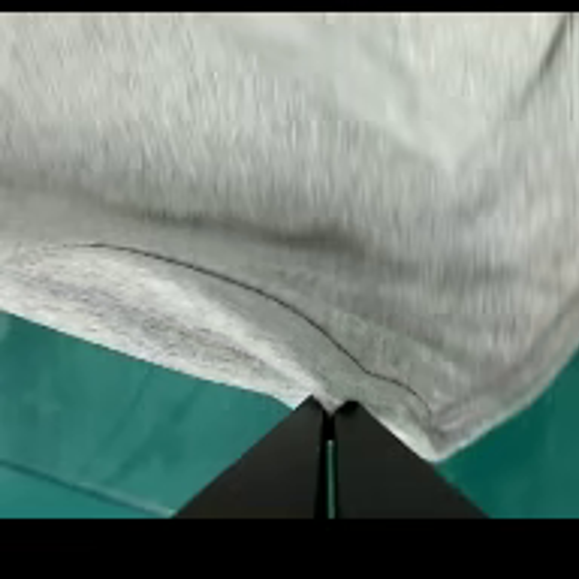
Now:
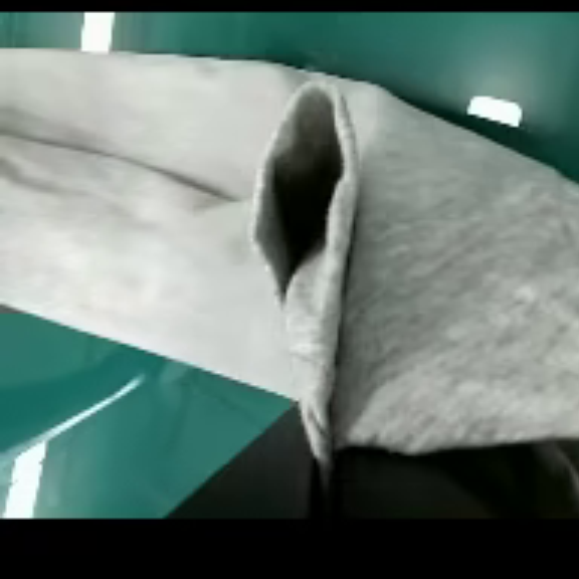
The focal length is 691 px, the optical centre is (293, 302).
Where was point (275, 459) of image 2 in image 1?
on the gripper
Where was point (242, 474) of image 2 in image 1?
on the gripper
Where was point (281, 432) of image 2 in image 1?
on the gripper
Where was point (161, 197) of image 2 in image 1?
out of view
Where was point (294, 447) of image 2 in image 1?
on the gripper
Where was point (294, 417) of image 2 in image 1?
on the gripper
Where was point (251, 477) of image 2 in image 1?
on the gripper
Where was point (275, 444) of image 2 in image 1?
on the gripper
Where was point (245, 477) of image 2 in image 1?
on the gripper
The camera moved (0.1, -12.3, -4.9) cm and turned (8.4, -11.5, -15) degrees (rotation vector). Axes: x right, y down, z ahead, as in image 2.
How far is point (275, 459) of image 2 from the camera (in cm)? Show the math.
In image 1: it moves with the camera, so can't triangulate
Depth by eye ≈ 12.5 cm
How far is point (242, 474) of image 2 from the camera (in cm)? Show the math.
In image 1: it moves with the camera, so can't triangulate
Depth by eye ≈ 11.9 cm
